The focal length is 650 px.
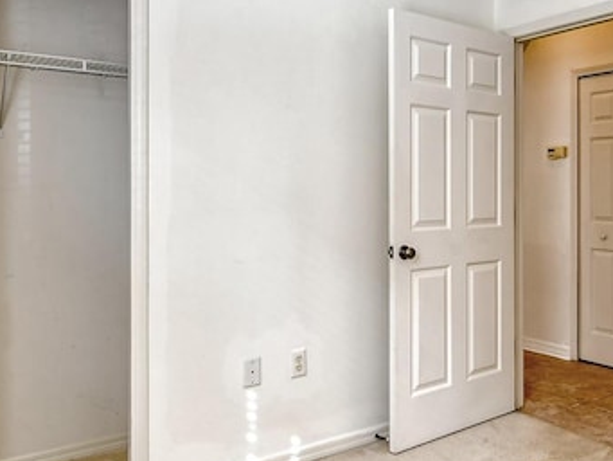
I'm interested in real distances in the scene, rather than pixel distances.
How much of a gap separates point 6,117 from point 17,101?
0.08 m

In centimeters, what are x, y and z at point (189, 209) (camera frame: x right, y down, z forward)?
(-44, -8, 259)

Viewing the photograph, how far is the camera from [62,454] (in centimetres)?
308

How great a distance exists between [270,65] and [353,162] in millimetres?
585

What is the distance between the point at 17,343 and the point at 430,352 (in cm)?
181

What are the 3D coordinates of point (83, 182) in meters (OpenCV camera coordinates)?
(-1.00, -0.22, 3.10)

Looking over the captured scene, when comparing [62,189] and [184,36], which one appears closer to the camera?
[184,36]

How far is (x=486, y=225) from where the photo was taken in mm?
3192

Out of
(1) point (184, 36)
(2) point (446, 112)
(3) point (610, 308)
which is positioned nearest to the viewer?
(1) point (184, 36)

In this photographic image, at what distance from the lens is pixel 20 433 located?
3010 millimetres

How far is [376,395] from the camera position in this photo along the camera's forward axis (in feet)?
10.3

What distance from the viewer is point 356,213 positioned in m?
3.02

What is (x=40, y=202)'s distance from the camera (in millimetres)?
3017

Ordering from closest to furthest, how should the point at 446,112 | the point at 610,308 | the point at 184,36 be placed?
the point at 184,36 < the point at 446,112 < the point at 610,308

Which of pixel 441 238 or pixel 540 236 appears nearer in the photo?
pixel 441 238

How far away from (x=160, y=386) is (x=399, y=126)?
1444 millimetres

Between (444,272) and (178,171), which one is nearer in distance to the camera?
(178,171)

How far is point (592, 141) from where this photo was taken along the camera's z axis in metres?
4.32

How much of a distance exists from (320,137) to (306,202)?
298 mm

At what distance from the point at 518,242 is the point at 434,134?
885 millimetres

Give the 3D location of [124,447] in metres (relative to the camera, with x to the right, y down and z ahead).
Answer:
(-0.83, 1.01, 3.22)

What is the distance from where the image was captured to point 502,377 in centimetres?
332

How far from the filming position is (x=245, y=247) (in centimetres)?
273
